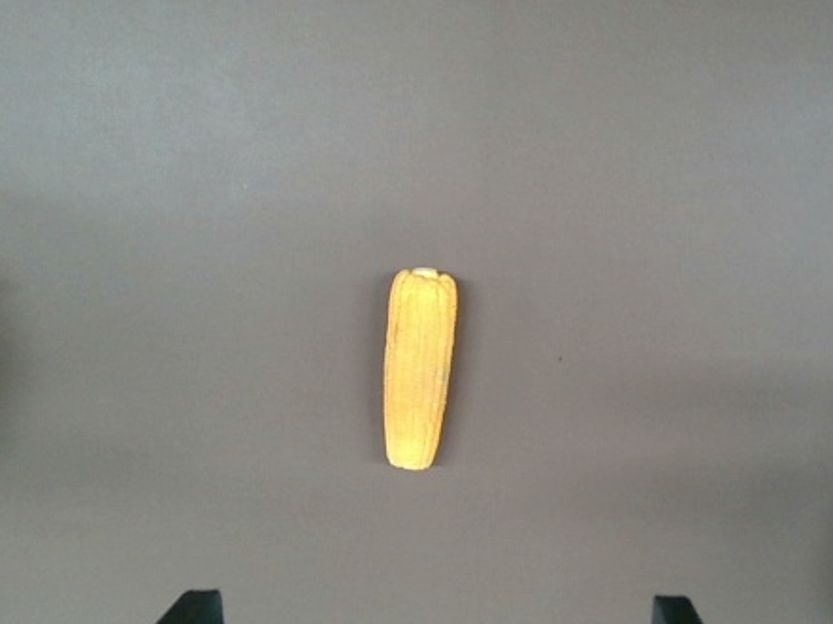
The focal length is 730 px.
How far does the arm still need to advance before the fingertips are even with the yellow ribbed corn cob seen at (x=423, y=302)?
Looks like 37.7 centimetres.
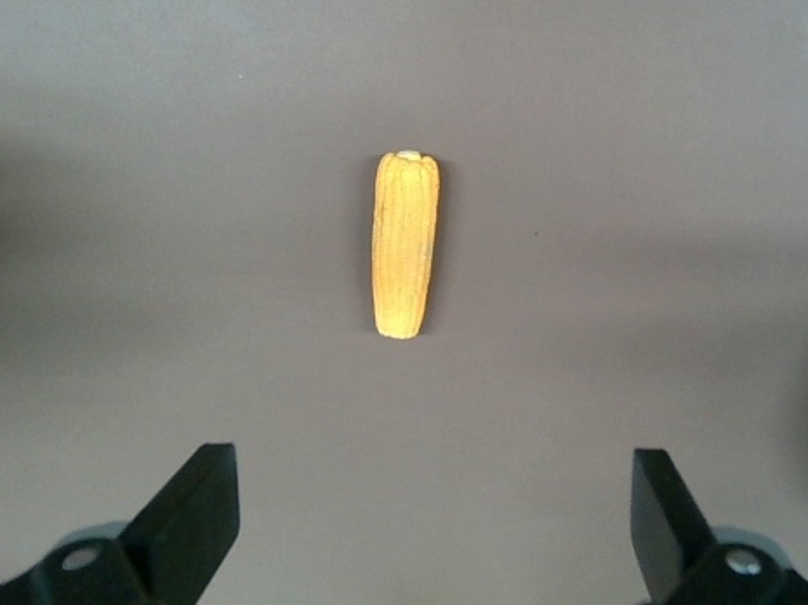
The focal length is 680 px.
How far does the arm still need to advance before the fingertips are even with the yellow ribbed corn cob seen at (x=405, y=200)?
Looks like 37.1 centimetres.
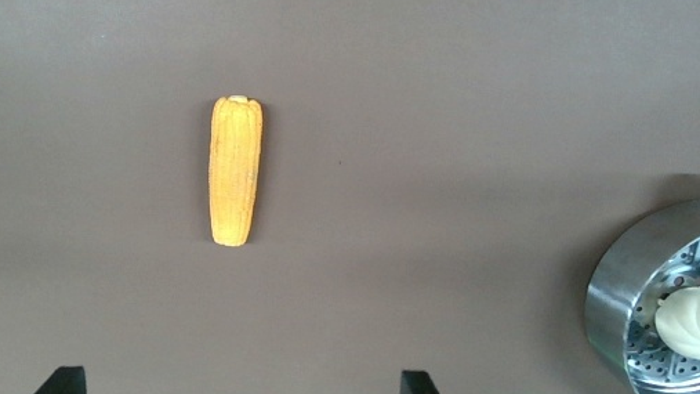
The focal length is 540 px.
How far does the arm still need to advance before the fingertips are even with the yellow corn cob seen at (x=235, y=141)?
Looks like 37.1 centimetres.
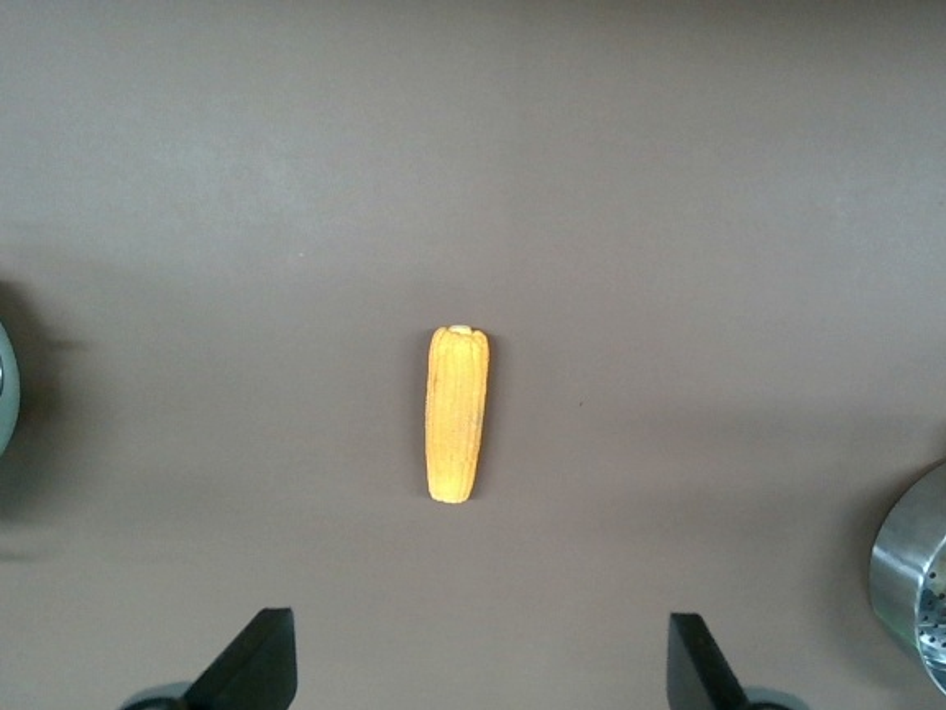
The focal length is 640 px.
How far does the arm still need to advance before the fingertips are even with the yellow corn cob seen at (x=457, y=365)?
Looks like 37.1 centimetres.
